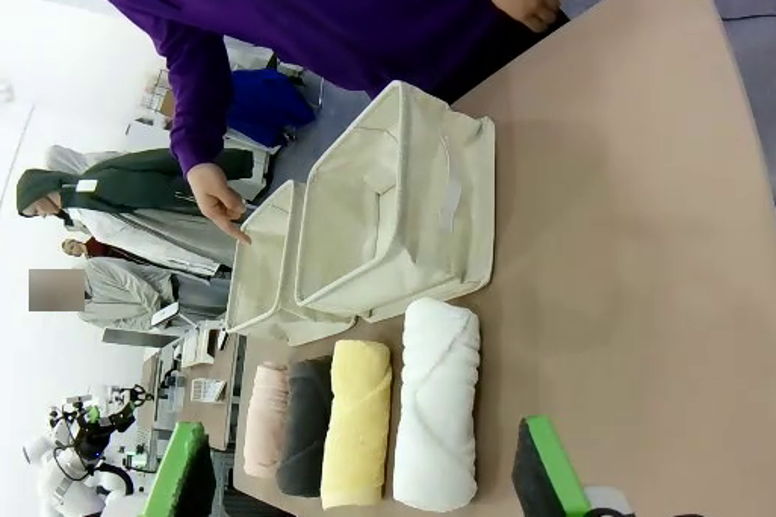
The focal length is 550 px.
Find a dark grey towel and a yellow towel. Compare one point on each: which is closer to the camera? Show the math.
Dark grey towel: pixel (309, 378), depth ≈ 81.9 cm
Yellow towel: pixel (353, 466), depth ≈ 66.1 cm
Comparison: 66.1 < 81.9
Answer: yellow towel
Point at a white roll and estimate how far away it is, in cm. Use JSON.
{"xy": [434, 476], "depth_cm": 50.4}
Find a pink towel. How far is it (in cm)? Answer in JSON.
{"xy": [270, 395], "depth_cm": 97.9}
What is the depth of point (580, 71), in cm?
52.2
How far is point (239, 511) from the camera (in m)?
2.140
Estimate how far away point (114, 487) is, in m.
1.085
